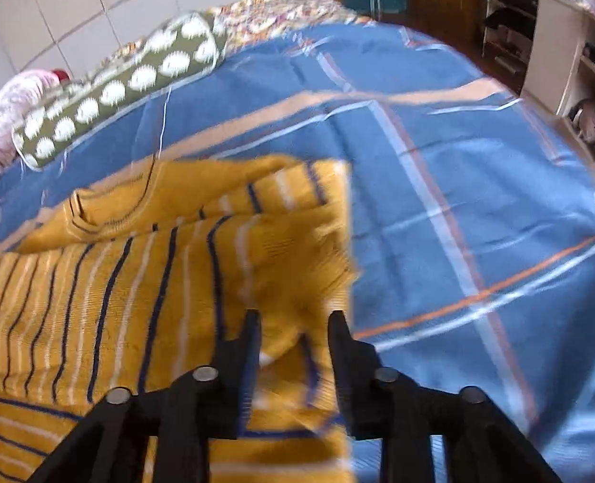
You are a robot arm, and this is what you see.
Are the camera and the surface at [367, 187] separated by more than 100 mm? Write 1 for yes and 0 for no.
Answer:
1
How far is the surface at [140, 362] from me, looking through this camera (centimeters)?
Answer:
15.2 cm
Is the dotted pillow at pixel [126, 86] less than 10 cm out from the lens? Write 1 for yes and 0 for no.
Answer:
0
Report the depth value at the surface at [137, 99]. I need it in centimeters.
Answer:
37.2 cm
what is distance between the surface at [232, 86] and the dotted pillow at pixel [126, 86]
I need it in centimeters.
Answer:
17.9 cm
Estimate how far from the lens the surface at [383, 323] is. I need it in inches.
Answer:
6.2 in
